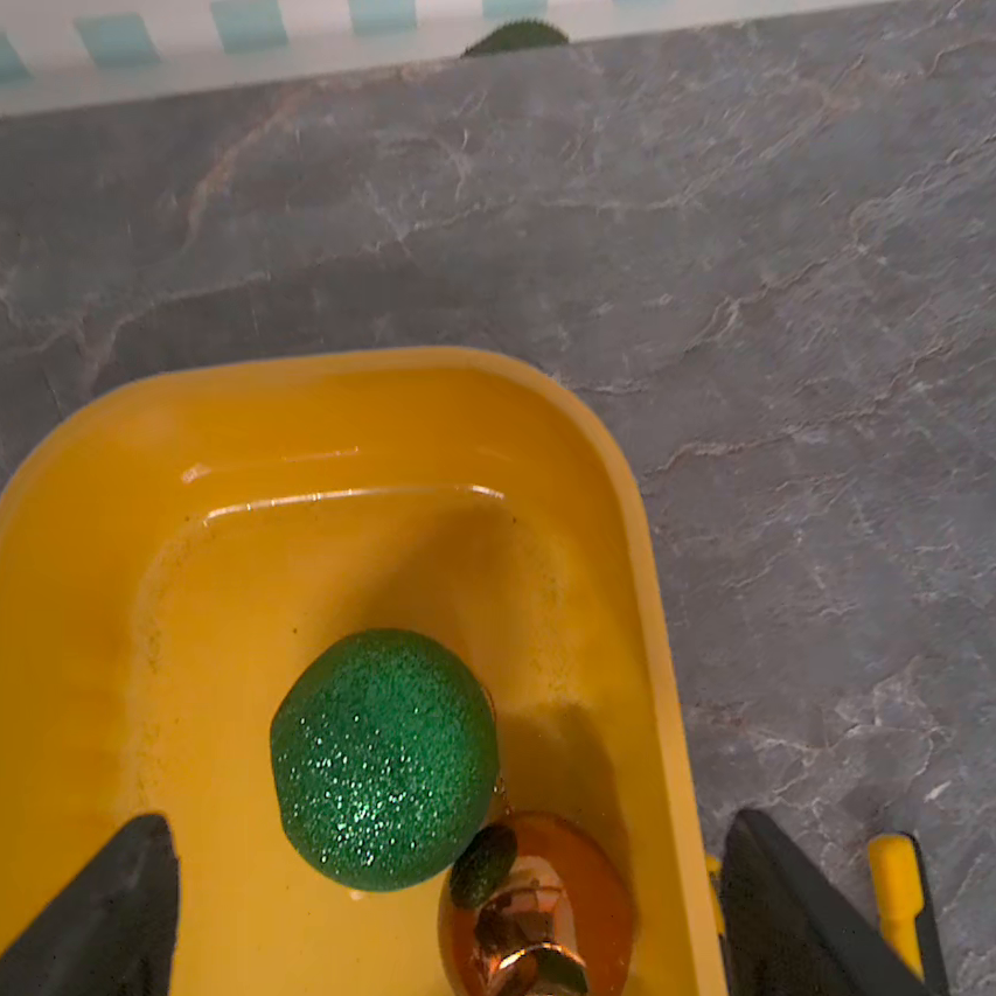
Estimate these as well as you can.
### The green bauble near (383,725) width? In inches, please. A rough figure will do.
2

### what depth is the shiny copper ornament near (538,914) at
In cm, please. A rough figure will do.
18

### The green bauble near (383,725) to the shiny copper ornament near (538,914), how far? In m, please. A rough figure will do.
0.05

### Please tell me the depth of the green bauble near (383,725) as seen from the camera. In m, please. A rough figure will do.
0.19

